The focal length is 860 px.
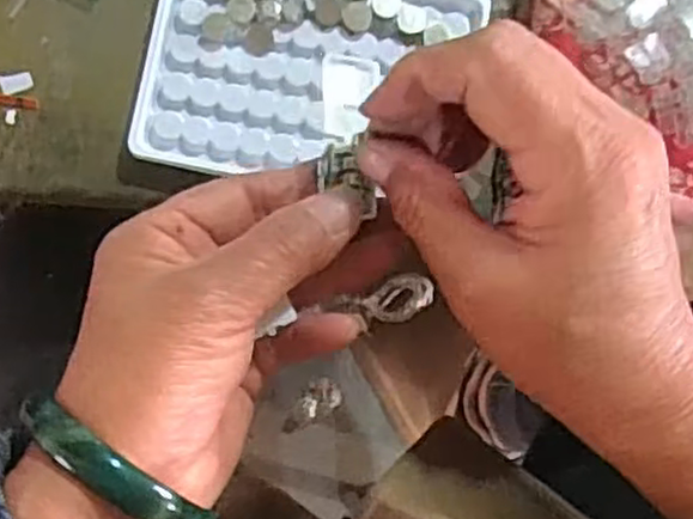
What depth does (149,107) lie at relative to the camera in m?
0.342

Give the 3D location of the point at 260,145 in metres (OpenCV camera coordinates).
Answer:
(-0.035, -0.044, 0.345)

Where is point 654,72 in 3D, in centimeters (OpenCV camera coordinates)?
(12.0, -7.2, 35.7)

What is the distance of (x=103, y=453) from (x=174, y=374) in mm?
30

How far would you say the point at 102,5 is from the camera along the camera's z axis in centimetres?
35.6

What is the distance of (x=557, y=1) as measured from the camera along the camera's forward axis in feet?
1.177

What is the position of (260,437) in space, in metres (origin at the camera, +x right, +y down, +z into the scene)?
(-0.106, 0.214, 1.008)

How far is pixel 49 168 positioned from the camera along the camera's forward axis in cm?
34.3

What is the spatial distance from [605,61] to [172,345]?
0.708 feet

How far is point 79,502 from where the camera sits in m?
0.232

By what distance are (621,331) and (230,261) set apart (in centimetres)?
11.4

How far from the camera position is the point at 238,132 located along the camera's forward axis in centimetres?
34.5

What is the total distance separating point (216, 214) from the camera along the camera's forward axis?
0.284m

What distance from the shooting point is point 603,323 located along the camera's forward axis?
241 millimetres

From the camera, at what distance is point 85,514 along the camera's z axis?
23.3cm

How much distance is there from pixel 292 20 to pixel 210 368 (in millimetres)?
164
